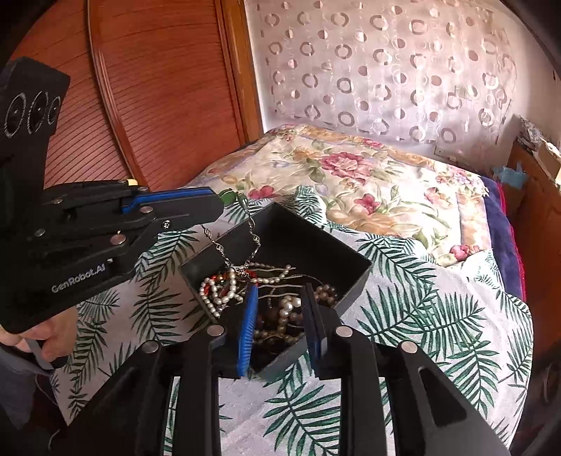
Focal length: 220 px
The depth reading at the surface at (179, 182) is 37.9 inches.
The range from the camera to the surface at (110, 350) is 7.1 inches.
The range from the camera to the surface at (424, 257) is 20.2 inches.
